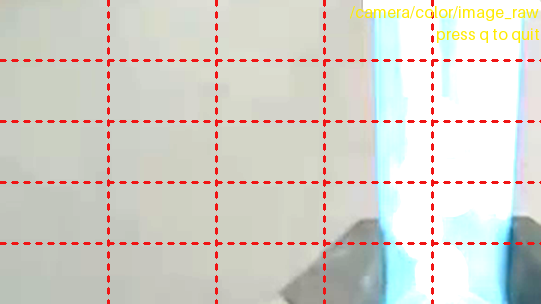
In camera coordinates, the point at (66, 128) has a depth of 10.0 inches.
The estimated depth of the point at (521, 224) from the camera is 3.7 inches.
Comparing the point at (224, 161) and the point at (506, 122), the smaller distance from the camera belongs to the point at (506, 122).
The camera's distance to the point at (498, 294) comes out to 3.8 inches.
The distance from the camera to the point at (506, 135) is 3.7 inches.
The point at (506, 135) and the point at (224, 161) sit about 6.6 inches from each other.
